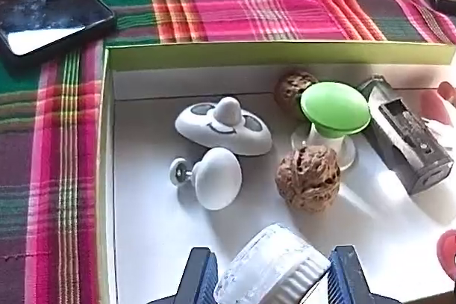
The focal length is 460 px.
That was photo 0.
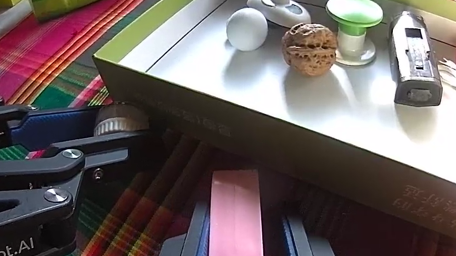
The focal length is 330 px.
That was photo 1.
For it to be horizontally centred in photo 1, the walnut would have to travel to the left.
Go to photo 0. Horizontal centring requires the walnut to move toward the left.
